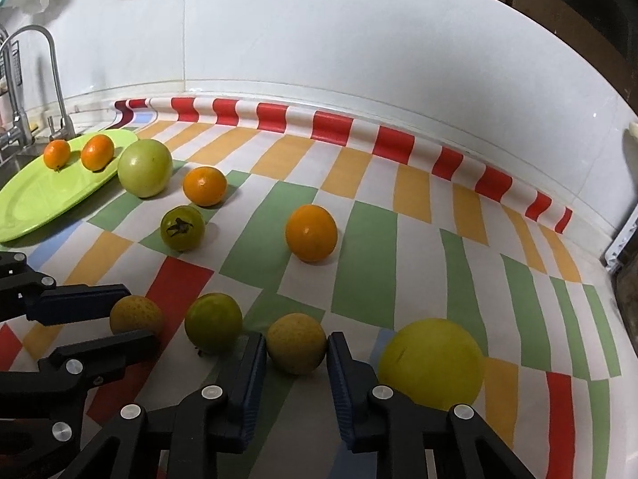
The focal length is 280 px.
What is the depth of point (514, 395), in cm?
11.6
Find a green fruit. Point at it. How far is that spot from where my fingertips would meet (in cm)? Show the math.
Where the fingertips would meet: at (298, 342), depth ≈ 12.9 cm
Green fruit: at (213, 323), depth ≈ 11.6 cm
Forward = object depth - fingertip depth = 11.6 - 12.9 = -1.3 cm
Right of the fingertips ≈ -3.8 cm
Down from the fingertips ≈ -1.1 cm
Straight-line distance = sqrt(forward^2 + right^2 + down^2) = sqrt((-1.3)^2 + (-3.8)^2 + (-1.1)^2) = 4.2 cm
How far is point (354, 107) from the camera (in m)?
0.282
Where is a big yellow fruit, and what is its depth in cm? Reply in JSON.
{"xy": [431, 363], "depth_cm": 9.0}
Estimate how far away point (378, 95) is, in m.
0.264
